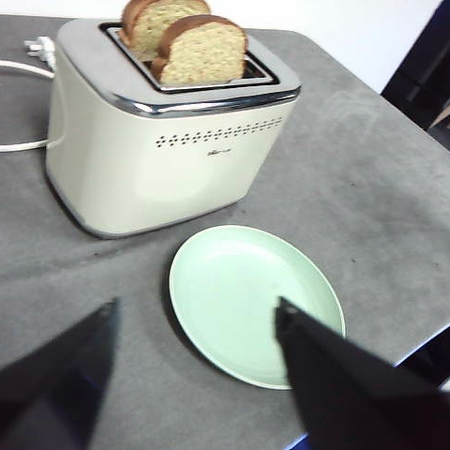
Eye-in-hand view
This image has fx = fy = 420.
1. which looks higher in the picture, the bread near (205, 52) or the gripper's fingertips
In the picture, the bread near (205, 52) appears higher than the gripper's fingertips.
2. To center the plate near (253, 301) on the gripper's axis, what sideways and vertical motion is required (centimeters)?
Shift 6.2 cm to the right and 17.3 cm down.
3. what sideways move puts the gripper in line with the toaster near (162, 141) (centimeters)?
It comes to 3.2 cm to the left.
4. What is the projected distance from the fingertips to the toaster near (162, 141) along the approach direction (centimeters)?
Something like 26.8 cm.
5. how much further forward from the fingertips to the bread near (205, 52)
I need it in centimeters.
Approximately 31.8 cm.
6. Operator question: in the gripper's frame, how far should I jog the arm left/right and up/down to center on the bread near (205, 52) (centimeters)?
The in-plane displacement from the gripper axis to the bread near (205, 52) amounts to 0.7 cm to the right and 8.4 cm up.
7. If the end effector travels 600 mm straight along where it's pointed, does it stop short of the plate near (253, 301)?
nope
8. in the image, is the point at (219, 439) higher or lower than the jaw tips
The point at (219, 439) is lower in the image.
